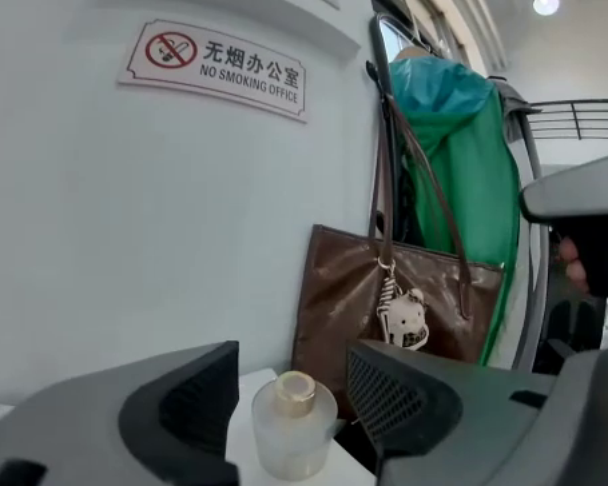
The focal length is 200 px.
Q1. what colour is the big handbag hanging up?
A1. dark brown

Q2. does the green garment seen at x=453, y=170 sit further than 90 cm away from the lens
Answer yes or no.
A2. no

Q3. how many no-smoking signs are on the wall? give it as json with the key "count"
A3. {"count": 1}

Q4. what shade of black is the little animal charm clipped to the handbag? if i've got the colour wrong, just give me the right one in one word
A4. white

